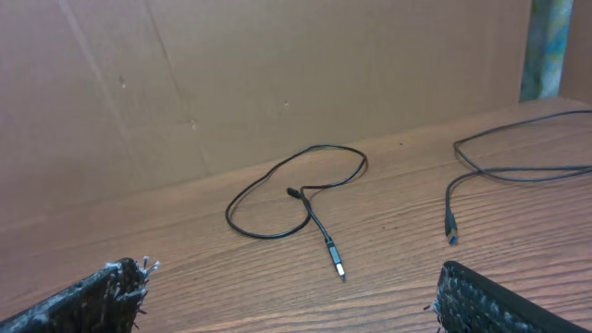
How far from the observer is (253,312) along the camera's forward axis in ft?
1.008

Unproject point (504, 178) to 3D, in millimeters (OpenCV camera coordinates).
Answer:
(283, 19, 399)

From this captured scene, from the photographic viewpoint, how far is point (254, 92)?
58.5 centimetres

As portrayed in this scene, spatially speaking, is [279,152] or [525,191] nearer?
[525,191]

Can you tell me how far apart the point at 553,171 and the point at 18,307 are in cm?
73.6

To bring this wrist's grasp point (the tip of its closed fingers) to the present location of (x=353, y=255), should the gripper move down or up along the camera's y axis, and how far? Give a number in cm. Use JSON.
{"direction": "down", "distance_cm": 7.0}

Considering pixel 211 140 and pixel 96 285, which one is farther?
pixel 211 140

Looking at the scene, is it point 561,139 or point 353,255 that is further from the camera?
point 561,139

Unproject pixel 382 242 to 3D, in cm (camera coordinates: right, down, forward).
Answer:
(10.5, 9.1, 35.2)

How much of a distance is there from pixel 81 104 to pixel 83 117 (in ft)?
0.085

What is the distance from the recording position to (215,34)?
1.772 feet

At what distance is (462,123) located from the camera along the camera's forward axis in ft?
1.922

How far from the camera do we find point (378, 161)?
52.9cm

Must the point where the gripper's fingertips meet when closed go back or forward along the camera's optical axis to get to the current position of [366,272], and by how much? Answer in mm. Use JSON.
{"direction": "forward", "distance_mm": 224}

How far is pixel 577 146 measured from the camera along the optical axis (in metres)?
0.431

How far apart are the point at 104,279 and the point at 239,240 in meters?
0.354

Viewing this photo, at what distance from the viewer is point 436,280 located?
0.290 meters

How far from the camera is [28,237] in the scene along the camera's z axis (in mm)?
583

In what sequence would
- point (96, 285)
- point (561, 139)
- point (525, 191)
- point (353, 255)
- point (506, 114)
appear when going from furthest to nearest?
1. point (506, 114)
2. point (561, 139)
3. point (525, 191)
4. point (353, 255)
5. point (96, 285)

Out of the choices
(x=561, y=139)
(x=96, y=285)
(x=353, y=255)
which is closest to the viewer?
(x=96, y=285)

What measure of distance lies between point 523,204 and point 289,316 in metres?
0.301

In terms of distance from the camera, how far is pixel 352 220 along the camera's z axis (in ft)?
1.315

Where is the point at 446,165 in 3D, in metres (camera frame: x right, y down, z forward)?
(0.238, 0.000, 0.466)

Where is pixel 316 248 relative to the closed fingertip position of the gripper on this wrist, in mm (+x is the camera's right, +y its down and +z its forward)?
(29, 68, 275)

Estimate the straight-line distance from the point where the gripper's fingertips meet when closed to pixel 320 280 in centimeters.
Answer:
24.7

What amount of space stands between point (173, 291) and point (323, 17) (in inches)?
19.48

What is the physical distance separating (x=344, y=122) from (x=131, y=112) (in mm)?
425
